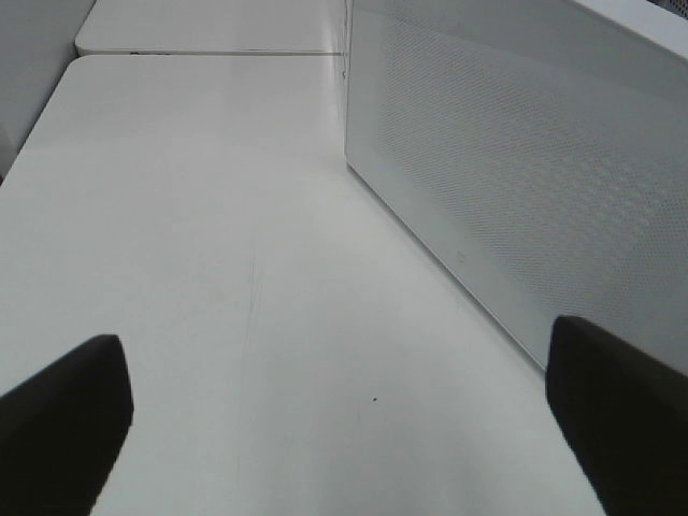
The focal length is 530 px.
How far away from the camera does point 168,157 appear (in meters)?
0.562

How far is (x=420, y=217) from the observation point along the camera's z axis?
18.37 inches

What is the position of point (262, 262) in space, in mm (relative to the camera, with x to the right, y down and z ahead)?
(-69, 25, 465)

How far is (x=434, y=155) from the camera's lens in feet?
1.346

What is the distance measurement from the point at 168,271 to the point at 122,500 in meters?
0.183

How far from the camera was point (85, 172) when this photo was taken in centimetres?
54.4

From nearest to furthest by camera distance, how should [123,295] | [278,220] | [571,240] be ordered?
[571,240]
[123,295]
[278,220]

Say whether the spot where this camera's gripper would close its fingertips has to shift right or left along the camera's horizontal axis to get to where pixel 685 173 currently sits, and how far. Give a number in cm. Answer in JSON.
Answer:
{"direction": "right", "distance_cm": 15.8}

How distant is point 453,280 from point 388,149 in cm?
12.6

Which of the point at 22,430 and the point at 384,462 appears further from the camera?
the point at 384,462

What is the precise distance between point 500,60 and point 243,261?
0.266 m

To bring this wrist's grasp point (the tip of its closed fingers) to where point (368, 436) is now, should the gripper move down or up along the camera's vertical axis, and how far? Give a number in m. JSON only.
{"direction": "down", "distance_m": 0.106}

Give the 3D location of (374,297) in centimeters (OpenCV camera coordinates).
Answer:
(2.7, 5.2, 44.2)

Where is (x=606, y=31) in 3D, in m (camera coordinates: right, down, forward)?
(0.126, -0.097, 0.255)

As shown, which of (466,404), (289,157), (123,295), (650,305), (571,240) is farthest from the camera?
(289,157)

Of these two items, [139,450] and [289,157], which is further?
[289,157]

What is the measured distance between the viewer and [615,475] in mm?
98

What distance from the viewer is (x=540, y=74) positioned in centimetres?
29.7

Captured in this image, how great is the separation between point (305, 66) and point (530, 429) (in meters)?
0.514

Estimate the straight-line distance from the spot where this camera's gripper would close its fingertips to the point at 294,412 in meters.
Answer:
0.271

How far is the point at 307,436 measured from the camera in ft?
1.184

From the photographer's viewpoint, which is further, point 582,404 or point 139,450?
point 139,450

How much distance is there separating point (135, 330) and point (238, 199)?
16.2 cm

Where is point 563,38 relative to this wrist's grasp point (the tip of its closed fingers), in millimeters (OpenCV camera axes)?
(115, -133, 155)

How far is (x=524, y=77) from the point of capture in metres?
0.308

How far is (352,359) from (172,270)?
175 millimetres

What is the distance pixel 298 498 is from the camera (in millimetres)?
334
